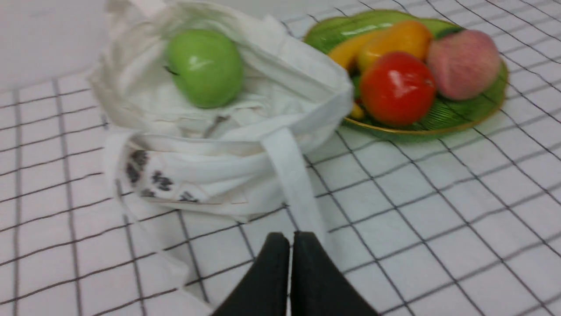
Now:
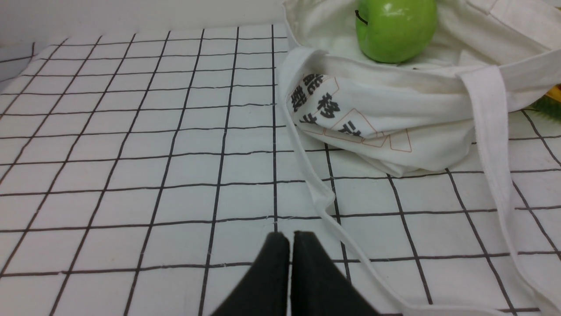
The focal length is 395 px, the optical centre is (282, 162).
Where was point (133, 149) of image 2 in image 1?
out of view
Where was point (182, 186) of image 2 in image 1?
[39, 291]
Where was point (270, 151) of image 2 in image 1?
[122, 225]
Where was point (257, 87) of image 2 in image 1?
[93, 152]
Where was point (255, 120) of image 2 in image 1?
[100, 191]
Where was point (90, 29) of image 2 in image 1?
out of view
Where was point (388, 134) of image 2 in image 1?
[223, 193]
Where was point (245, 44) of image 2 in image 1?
[68, 100]
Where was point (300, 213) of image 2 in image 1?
[163, 284]
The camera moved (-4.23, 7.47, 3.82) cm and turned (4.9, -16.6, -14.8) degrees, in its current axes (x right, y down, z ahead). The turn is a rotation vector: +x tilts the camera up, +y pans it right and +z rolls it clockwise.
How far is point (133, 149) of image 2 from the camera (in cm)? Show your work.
Match in image 1: out of view, so can't triangulate
Depth: about 36.2 cm
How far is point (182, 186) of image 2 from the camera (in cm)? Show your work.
Match in image 1: (39, 291)
Lens distortion: small
Corrected for the turn = (39, 291) rotated by (-4.9, 16.6, 14.8) degrees = (146, 263)
Shift in y = 263 - 186 = 77 px
Pixels from centre = 263 - 162 = 101 px
Depth = (focal length * move down - pixels from centre * move ahead) / shift = (395 * 7.47 - 101 * 3.82) / 77 = (2950.65 - 385.82) / 77 = 2564.83 / 77 = 33.3 cm
